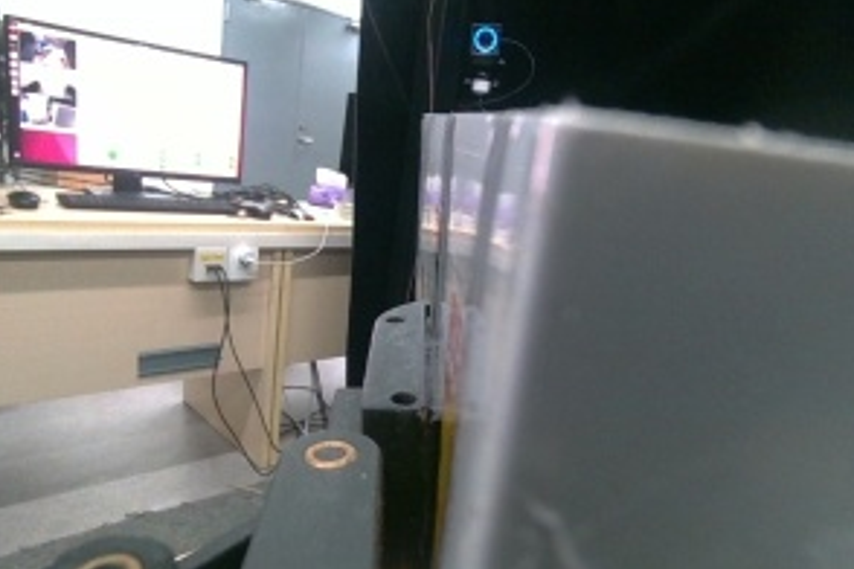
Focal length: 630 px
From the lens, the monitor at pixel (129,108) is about 171.3 cm away.
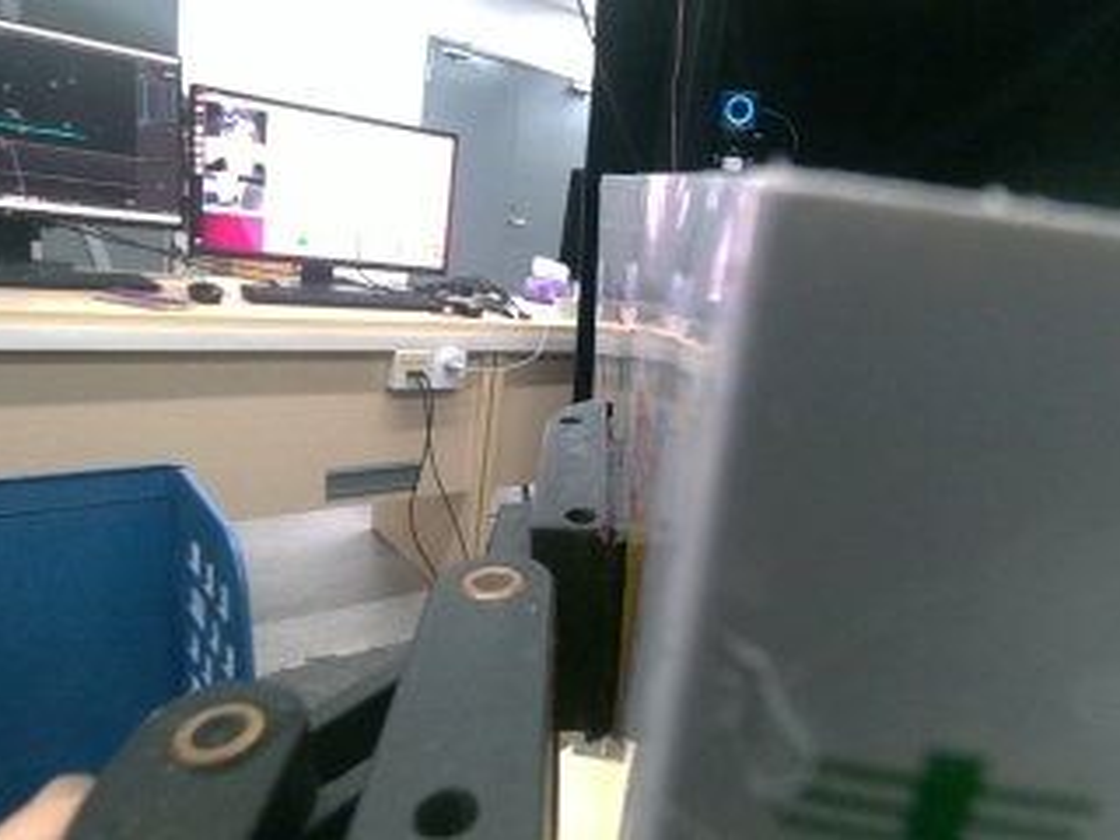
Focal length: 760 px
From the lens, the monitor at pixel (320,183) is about 178.6 cm away.
